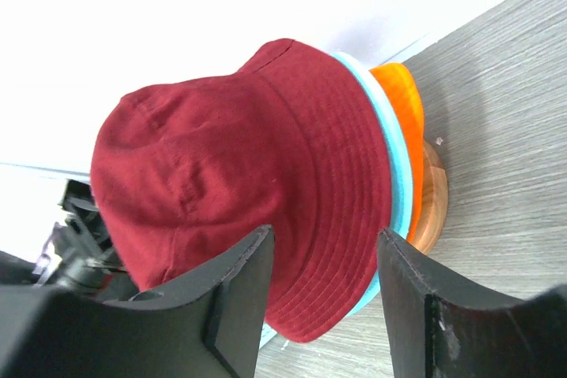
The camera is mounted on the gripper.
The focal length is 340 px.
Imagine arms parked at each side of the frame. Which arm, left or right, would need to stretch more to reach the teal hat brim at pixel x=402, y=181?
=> left
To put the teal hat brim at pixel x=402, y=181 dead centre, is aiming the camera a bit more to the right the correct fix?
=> yes
